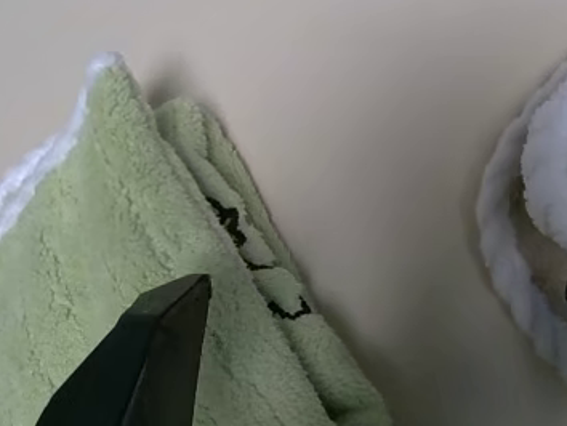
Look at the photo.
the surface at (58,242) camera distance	0.198 metres
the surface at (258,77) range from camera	0.217 metres
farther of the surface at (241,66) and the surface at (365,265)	the surface at (241,66)
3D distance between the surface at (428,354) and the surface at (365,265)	0.033 metres
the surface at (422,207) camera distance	0.186 metres
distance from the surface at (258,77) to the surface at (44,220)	0.083 metres
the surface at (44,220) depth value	0.202 metres
